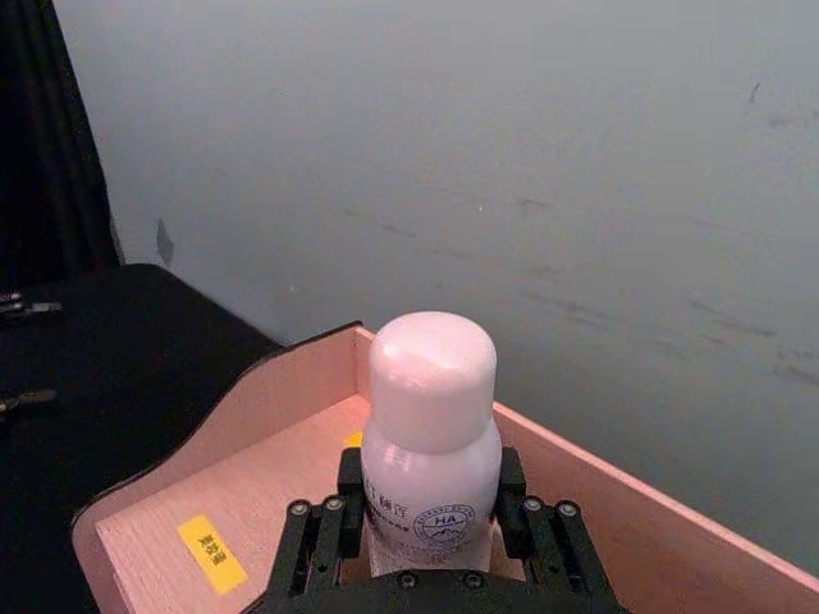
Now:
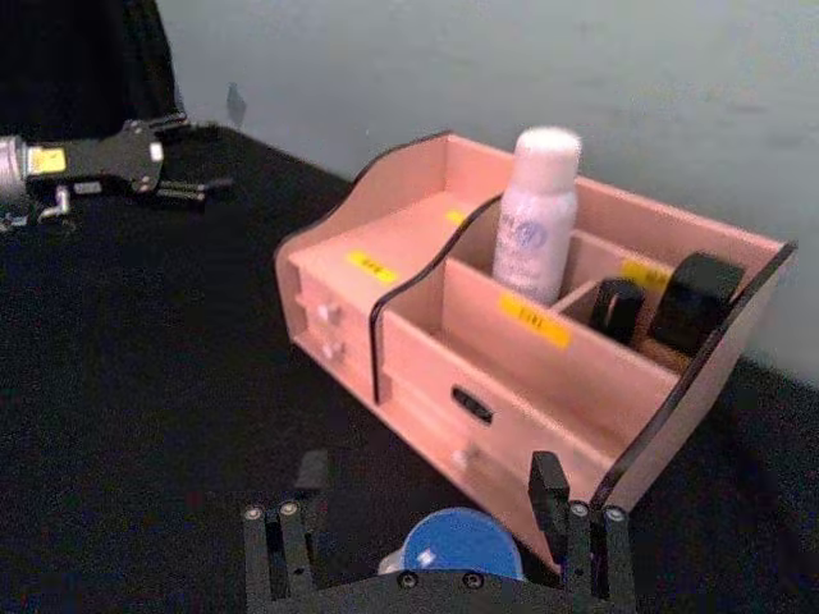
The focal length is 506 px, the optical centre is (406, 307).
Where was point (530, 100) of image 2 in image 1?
[467, 280]
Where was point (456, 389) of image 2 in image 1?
out of view
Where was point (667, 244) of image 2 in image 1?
[654, 543]
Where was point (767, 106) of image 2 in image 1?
[776, 329]
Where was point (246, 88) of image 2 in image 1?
[173, 228]
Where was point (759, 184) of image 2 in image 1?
[776, 428]
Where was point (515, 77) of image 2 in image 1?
[447, 251]
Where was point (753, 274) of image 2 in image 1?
out of view
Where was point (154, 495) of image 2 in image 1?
out of view
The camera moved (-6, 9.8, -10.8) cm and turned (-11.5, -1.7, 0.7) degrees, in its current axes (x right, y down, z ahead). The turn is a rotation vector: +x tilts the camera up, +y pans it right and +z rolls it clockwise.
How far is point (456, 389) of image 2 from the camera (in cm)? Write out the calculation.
Match in image 1: out of view, so can't triangulate
Estimated depth ≈ 28.9 cm
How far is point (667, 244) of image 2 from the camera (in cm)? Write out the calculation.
Match in image 1: (654, 543)
Lens distortion: small
Without the rotation = (654, 543) rotated by (11.5, 1.7, -0.7) degrees = (657, 428)
Parallax in y = 428 − 244 = 184 px
Pixels from centre = 428 − 307 = 121 px
Depth = (focal length × move down − pixels from centre × move ahead) / parallax = (506 × 9.8 − 121 × (-10.8)) / 184 = (4958.8 − (-1306.8)) / 184 = 6265.6 / 184 = 34.1 cm
